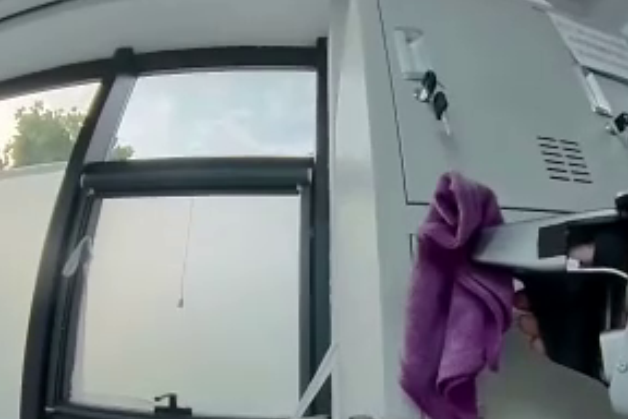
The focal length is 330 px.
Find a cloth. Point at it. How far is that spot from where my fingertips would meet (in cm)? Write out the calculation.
Where the fingertips would meet: at (354, 409), depth ≈ 11.0 cm
Cloth: at (456, 304), depth ≈ 21.0 cm
Ahead = object depth - fingertip depth = 21.0 - 11.0 = 10.0 cm
Right of the fingertips ≈ 7.5 cm
Down from the fingertips ≈ -2.3 cm
Straight-line distance = √(ahead² + right² + down²) = √(10.0² + 7.5² + (-2.3)²) = 12.7 cm
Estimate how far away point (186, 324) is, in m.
0.929
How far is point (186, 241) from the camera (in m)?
1.007
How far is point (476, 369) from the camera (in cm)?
18.7
